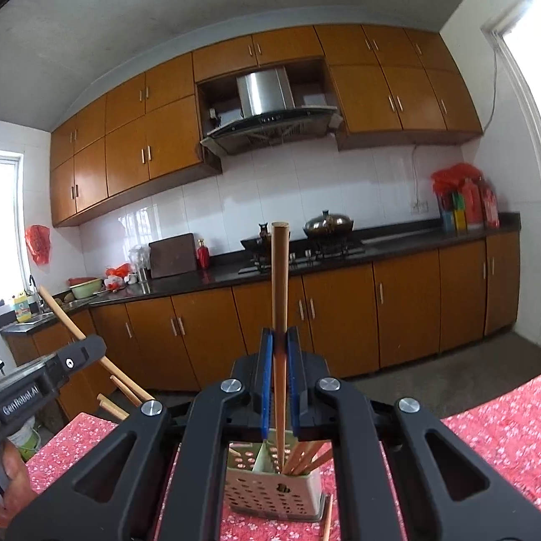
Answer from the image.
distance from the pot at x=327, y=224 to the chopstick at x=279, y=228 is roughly 136 centimeters
